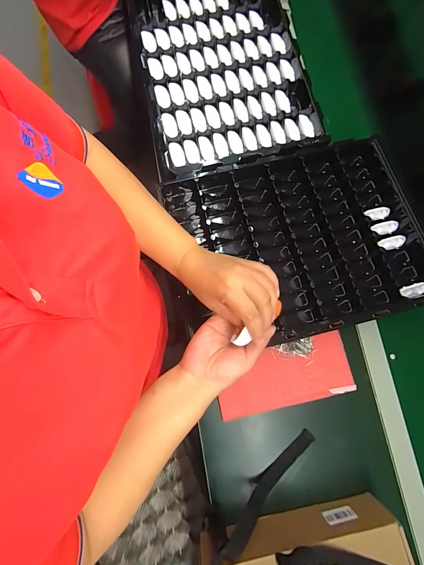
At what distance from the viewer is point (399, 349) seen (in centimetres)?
58.3

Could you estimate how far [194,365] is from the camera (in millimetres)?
334

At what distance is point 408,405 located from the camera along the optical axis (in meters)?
0.568

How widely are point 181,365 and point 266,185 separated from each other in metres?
0.400

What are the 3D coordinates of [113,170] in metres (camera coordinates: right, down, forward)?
(-0.125, -0.142, 0.338)

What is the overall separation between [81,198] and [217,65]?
0.578m

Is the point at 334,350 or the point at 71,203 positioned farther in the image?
the point at 334,350

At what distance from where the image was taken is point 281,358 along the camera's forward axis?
1.826 feet

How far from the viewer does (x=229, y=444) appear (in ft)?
1.785

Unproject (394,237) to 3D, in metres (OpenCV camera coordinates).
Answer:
(0.337, -0.084, 0.527)

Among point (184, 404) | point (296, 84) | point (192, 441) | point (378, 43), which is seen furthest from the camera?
point (192, 441)

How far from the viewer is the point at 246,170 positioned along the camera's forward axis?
537mm

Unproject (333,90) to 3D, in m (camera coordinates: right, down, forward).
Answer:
(0.384, -0.609, 0.875)

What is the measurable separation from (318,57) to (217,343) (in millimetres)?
996

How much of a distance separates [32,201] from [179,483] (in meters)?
1.227

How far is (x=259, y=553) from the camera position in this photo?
17.55 inches

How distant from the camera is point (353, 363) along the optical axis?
0.570m

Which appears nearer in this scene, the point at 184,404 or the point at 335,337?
the point at 184,404

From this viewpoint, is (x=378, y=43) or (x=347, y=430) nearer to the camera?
(x=347, y=430)

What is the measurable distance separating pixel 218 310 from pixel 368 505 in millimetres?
466

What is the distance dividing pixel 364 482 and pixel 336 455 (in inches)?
2.53

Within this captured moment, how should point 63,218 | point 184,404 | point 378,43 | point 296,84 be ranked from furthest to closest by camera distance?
1. point 378,43
2. point 296,84
3. point 184,404
4. point 63,218

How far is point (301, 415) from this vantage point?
544mm
